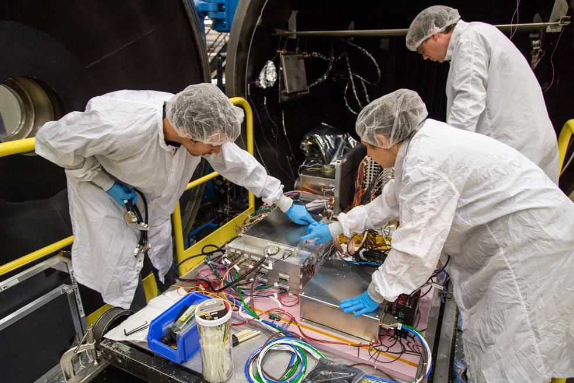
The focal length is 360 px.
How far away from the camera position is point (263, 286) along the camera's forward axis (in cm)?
135

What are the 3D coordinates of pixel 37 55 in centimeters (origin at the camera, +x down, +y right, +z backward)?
(-50, -93, -133)

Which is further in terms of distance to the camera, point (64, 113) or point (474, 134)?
point (64, 113)

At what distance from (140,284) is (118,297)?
13 centimetres

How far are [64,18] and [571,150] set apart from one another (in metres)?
2.45

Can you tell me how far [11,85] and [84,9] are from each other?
444mm

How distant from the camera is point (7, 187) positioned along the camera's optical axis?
134 centimetres

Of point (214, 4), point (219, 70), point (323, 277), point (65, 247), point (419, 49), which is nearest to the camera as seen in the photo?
point (323, 277)

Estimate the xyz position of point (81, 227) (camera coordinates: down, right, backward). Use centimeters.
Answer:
(13, -73, -127)

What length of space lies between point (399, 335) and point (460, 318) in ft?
1.55

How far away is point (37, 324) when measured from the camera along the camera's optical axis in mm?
1226

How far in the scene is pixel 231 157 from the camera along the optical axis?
4.68ft

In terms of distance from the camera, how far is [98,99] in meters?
1.18

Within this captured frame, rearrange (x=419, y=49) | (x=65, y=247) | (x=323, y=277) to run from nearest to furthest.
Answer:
(x=323, y=277)
(x=65, y=247)
(x=419, y=49)

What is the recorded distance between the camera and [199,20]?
6.20 feet

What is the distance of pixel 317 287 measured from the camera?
1197mm

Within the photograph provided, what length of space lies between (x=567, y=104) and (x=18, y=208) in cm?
282

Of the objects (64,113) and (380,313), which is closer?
(380,313)

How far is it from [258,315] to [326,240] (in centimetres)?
39

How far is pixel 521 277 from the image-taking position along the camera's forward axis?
0.98 meters

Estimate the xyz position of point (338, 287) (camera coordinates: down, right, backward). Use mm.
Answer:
(320, 171, -1195)

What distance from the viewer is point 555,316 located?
990 millimetres
